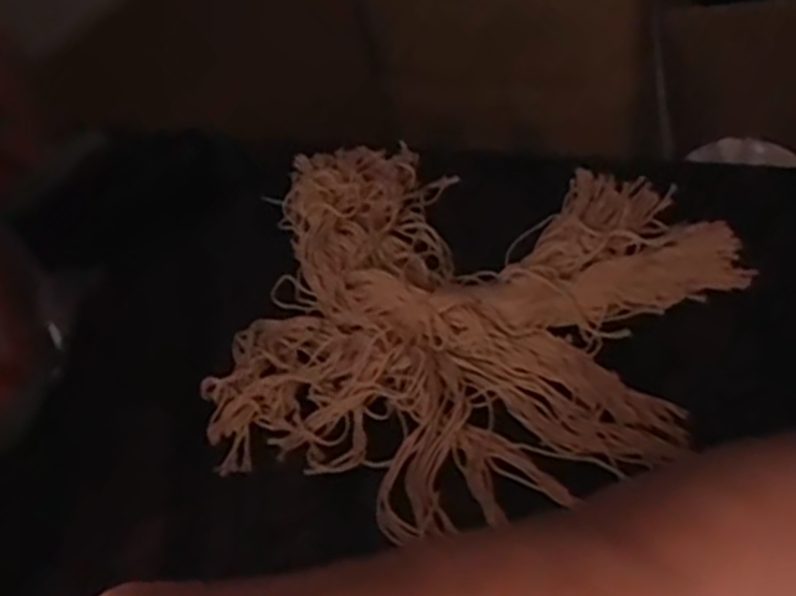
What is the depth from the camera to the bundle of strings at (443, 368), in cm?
53.0
